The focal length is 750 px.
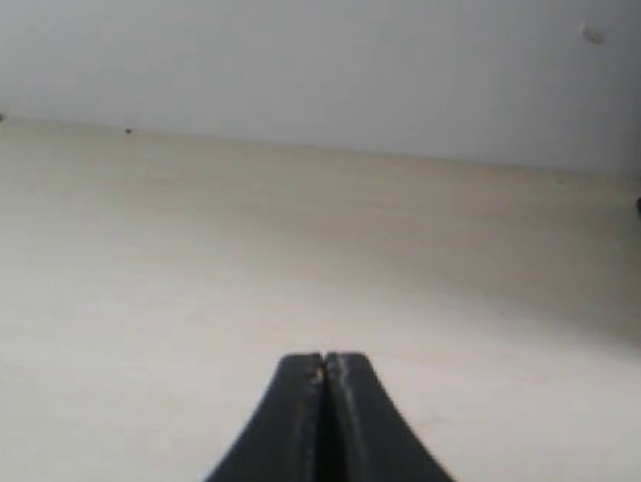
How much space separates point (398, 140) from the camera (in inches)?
27.23

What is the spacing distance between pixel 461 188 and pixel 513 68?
113 millimetres

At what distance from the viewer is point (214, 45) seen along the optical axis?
2.183ft

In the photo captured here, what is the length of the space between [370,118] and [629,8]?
0.755 ft

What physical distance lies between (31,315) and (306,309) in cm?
17.0

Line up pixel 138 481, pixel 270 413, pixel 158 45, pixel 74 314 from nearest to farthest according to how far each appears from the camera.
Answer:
pixel 270 413, pixel 138 481, pixel 74 314, pixel 158 45

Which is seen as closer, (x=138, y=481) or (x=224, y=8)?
(x=138, y=481)

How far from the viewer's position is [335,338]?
1.514 feet

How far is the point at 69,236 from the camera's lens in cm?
54.6

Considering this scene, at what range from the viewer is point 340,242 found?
561mm

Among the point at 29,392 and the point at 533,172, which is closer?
the point at 29,392

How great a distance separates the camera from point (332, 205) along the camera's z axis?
2.002 feet

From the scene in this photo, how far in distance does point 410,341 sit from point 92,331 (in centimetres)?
19.2

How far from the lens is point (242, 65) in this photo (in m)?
0.67

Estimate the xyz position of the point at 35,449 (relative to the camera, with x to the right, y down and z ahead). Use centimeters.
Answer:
(-13.9, 10.2, 37.6)

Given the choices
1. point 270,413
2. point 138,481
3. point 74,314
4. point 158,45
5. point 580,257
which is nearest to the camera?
point 270,413

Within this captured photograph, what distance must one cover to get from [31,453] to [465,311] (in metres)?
0.27

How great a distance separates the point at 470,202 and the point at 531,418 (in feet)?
0.82

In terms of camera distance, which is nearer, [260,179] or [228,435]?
[228,435]

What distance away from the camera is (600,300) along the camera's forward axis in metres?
0.51

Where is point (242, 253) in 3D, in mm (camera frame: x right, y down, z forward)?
(-56, 9, 539)

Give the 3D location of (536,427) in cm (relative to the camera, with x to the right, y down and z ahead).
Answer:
(11.4, 9.9, 40.7)

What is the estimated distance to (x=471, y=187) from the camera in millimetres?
651
